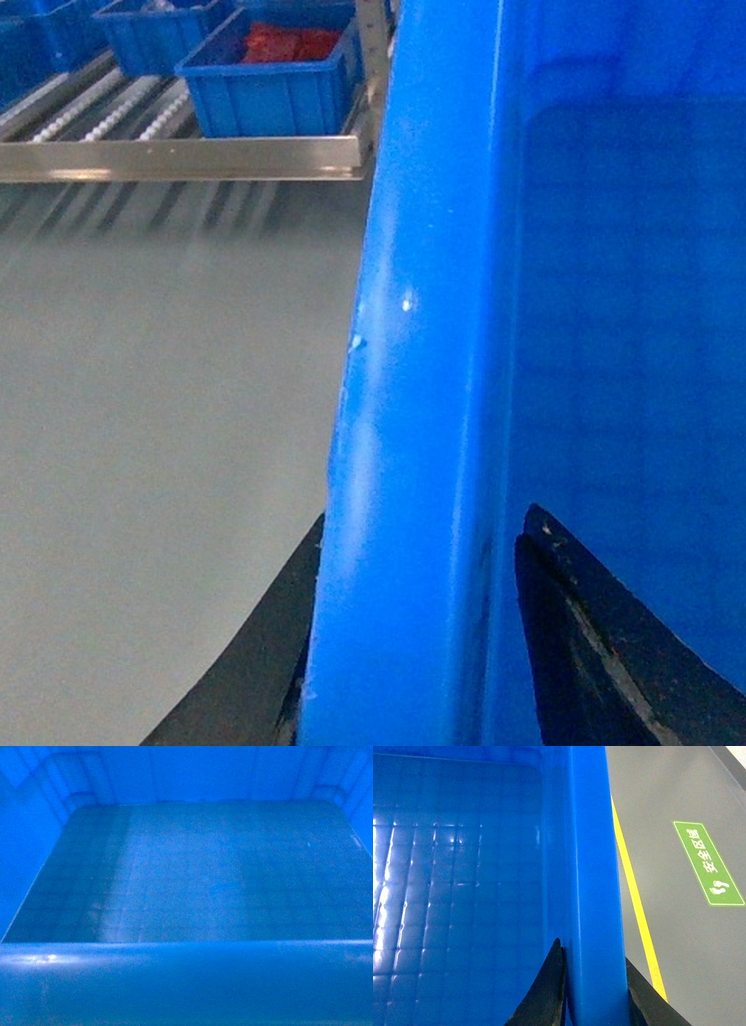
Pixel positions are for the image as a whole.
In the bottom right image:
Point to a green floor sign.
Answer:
(708, 863)

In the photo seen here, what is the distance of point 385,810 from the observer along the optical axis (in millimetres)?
236

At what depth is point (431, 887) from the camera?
22.3cm

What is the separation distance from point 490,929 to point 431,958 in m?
0.056

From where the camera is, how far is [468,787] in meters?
0.251

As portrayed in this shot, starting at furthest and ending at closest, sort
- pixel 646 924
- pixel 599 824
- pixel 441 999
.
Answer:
1. pixel 646 924
2. pixel 441 999
3. pixel 599 824

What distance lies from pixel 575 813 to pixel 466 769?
234 mm

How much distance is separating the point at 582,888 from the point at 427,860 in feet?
0.692

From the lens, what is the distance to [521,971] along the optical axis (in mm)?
211

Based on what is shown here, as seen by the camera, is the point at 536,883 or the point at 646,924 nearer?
the point at 536,883

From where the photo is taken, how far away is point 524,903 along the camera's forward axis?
0.753 ft

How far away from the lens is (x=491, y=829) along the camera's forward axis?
0.244 m

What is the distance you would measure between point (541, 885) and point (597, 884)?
16.6cm

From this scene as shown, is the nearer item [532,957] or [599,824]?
[599,824]

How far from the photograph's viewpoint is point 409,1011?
190 millimetres

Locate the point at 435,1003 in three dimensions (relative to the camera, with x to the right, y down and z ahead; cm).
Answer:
(-10.7, 9.7, 19.4)

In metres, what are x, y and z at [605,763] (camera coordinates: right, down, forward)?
(0.015, -0.046, 0.086)

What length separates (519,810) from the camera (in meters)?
0.254
